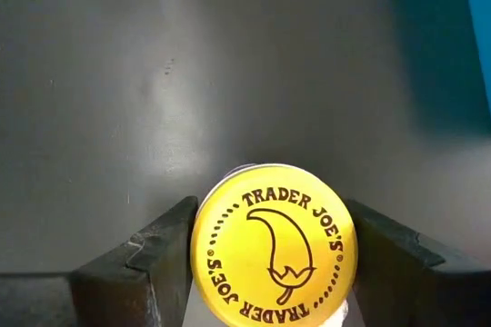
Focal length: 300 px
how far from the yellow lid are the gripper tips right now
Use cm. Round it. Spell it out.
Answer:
three centimetres
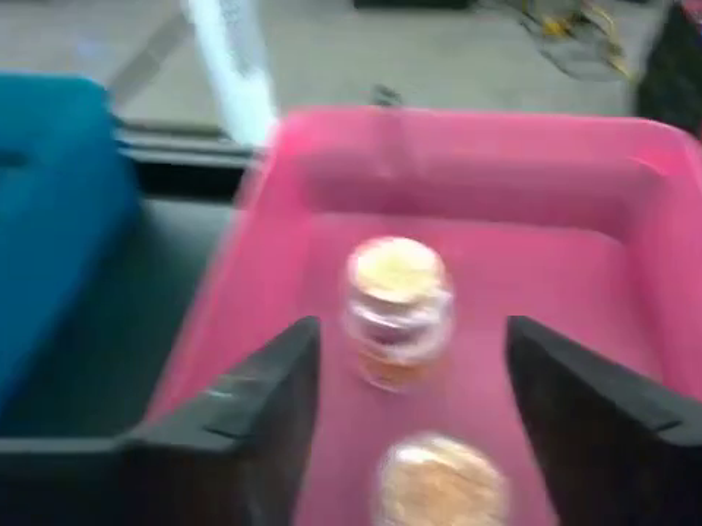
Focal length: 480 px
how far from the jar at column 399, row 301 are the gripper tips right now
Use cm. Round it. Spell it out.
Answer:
six centimetres
